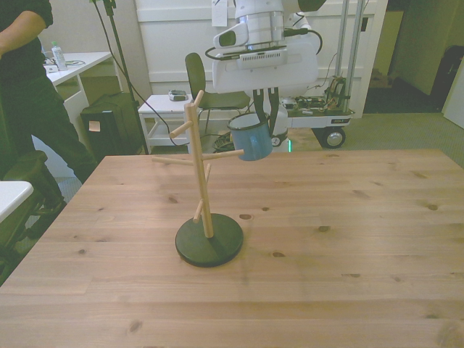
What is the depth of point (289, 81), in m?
0.538
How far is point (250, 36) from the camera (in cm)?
49.4
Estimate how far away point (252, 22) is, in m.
0.483
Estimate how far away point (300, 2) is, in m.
0.536
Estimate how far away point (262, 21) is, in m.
0.480
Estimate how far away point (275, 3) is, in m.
0.479
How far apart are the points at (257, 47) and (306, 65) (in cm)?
9.5
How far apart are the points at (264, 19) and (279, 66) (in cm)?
8.4
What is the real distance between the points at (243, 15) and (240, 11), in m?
0.010
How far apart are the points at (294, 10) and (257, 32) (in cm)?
13.2
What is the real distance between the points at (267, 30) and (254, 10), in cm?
3.7
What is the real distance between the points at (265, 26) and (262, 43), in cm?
2.6
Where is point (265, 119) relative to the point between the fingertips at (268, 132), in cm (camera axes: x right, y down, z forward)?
-0.9, -2.2, -2.1
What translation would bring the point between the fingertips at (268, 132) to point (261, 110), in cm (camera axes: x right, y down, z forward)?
-1.8, -4.0, -2.8
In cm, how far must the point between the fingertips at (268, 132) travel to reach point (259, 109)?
5.5
